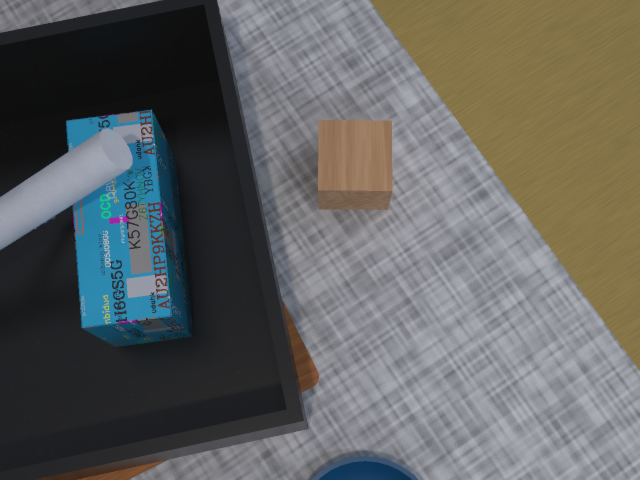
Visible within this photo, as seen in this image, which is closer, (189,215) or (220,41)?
(220,41)

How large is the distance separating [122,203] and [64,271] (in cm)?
11.2

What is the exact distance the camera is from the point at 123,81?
0.67 m

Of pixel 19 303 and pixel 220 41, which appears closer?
pixel 220 41

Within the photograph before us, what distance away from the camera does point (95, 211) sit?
582mm

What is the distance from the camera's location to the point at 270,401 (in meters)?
0.65

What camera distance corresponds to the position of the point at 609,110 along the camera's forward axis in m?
1.43

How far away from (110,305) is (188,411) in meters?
0.11

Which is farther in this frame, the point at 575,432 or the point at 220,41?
the point at 575,432

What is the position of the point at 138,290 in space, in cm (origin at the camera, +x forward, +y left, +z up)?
(57.1, 10.6, -2.9)

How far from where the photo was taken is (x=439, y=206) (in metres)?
0.68

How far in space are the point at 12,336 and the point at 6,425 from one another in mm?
59

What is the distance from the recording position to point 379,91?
0.70m

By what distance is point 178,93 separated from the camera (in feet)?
2.29

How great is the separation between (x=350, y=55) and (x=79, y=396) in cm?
30.3

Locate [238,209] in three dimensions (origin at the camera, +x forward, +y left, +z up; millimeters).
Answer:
(678, 56, 21)

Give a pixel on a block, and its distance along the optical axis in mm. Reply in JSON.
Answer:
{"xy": [355, 164], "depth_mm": 638}

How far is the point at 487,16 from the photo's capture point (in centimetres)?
146.6
